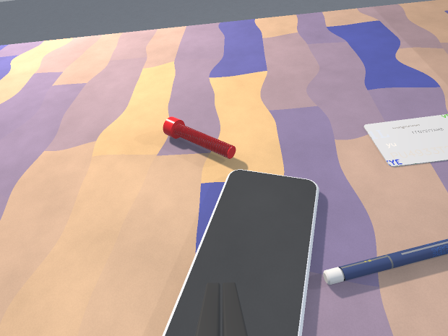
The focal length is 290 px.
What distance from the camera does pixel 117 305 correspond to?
6.90 inches

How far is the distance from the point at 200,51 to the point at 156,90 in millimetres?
107

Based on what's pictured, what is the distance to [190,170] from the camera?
0.25 meters

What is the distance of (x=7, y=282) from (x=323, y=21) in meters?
0.48

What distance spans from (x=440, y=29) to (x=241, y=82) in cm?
27.8

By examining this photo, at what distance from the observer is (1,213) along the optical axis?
239 mm

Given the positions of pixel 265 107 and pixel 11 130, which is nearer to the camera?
pixel 265 107

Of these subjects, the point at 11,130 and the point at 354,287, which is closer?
the point at 354,287

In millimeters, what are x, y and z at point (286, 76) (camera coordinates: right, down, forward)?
(74, -106, 338)

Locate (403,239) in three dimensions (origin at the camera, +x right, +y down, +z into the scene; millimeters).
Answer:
(113, 45, 183)

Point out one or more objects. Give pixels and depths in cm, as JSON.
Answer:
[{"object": "phone", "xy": [254, 256], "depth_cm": 17.8}, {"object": "card", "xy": [416, 139], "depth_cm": 24.1}, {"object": "bolt", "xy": [197, 137], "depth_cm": 25.8}, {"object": "pen", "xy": [391, 261], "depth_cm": 16.6}]

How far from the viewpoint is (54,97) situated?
368mm

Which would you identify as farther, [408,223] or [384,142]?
[384,142]

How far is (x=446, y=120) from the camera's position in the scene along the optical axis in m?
0.25

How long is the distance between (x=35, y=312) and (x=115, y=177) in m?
0.11

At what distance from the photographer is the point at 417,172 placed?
0.22 metres

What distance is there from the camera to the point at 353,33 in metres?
0.40

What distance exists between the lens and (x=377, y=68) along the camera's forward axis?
32.8 cm
